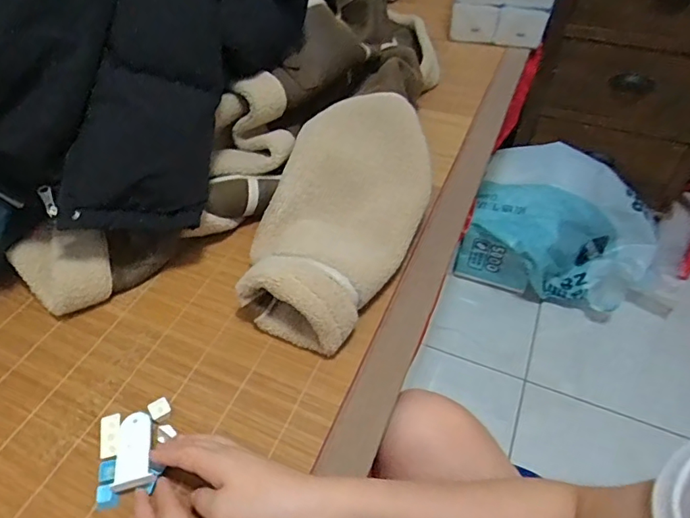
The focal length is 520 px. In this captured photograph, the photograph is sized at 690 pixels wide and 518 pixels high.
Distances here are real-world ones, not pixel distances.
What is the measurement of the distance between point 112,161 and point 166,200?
0.236 ft

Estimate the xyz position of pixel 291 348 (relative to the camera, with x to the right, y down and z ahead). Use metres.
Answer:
(-0.058, 0.096, 0.554)

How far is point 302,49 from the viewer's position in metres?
0.743

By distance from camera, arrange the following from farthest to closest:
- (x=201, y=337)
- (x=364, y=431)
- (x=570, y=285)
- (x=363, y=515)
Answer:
(x=570, y=285), (x=201, y=337), (x=364, y=431), (x=363, y=515)

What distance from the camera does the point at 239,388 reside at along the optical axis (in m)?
0.516

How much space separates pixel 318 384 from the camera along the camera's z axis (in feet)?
1.718

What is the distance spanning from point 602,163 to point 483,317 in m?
0.469

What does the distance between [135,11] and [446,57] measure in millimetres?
681

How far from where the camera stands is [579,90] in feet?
3.996

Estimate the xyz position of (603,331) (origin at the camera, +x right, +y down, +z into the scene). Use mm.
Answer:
(569, 160, 1199)

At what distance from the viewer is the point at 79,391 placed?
0.511m

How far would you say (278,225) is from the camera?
2.086 feet

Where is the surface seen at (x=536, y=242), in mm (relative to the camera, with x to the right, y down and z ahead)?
(408, -35, 1150)

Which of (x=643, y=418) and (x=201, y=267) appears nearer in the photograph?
(x=201, y=267)

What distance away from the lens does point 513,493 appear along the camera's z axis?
15.97 inches

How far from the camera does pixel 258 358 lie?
54.2 cm

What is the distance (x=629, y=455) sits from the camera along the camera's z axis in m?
0.980

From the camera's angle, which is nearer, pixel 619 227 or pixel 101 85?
pixel 101 85

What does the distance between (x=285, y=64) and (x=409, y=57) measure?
11.18 inches

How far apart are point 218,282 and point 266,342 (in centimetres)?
11.2

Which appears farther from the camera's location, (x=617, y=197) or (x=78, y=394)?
(x=617, y=197)

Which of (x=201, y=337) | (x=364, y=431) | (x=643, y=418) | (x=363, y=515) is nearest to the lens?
(x=363, y=515)

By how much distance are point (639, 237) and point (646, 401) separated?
1.395 feet
